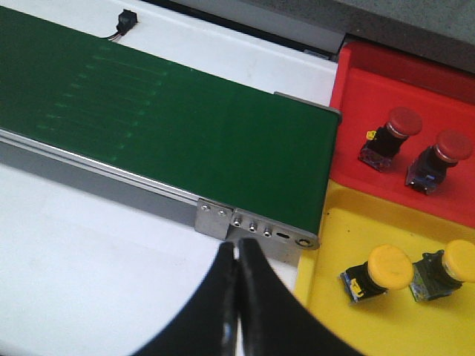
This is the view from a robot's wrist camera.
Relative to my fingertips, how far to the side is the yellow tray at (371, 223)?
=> About 145 mm to the right, I think.
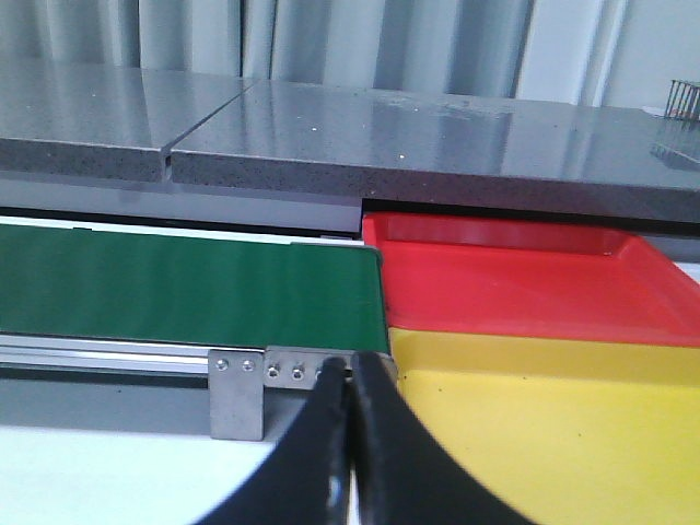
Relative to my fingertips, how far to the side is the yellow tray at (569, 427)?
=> About 150 mm to the right, I think.
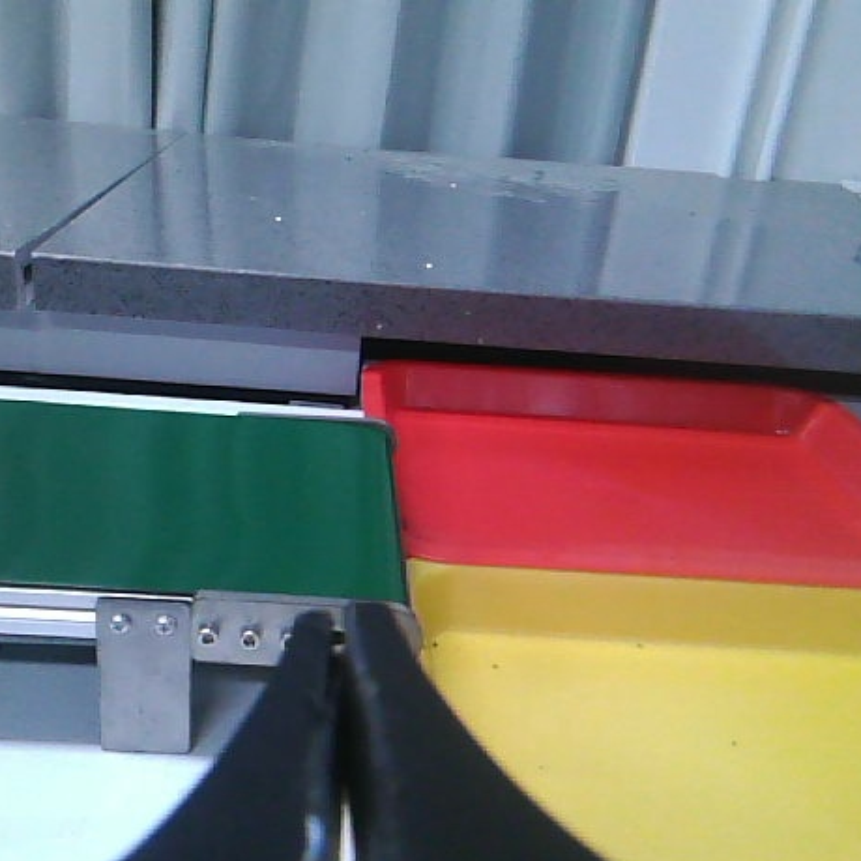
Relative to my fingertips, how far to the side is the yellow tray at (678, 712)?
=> About 137 mm to the right, I think.
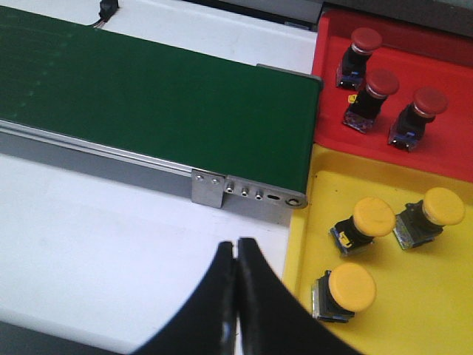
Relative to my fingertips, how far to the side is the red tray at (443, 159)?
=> About 256 mm to the right, I think.
